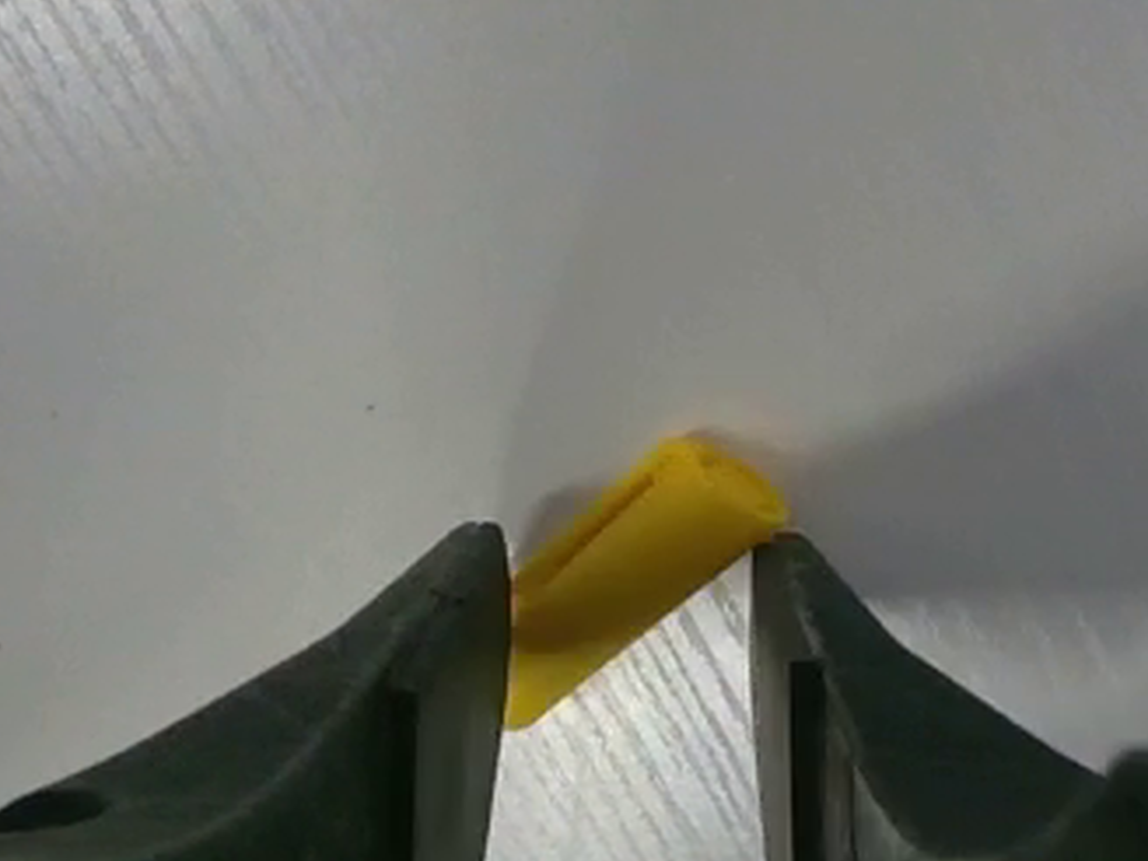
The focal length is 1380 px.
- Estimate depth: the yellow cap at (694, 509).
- 14.5 cm
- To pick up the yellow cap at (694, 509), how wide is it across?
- 1.4 cm
